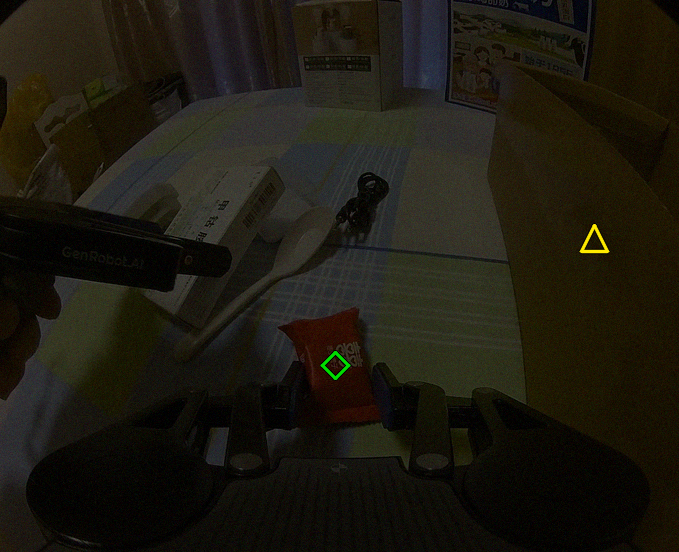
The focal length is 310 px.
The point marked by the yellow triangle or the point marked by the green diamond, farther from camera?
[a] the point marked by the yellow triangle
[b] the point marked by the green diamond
b
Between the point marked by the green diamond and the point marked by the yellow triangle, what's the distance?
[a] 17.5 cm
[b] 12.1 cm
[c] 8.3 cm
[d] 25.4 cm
b
